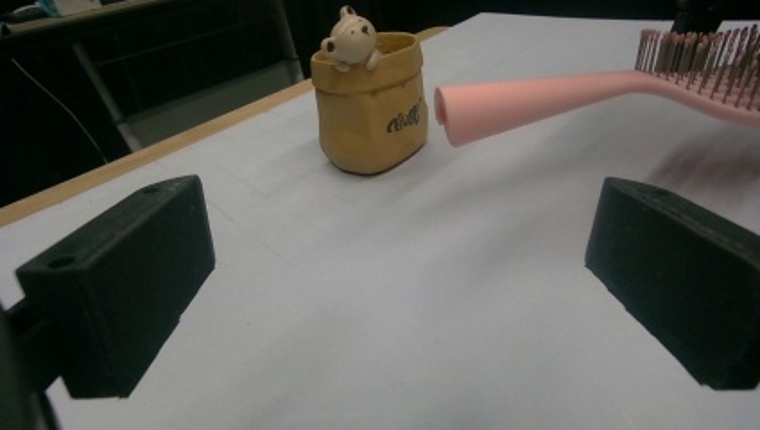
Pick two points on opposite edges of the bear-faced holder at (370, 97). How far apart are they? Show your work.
Physical size ≈ 7.4 cm
Edge pixels: (318, 110), (423, 98)
Apparent size = √((423 - 318)² + (110 - 98)²) = 106 px
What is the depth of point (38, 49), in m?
0.824
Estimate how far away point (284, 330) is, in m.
0.181
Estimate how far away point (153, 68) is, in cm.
148.0
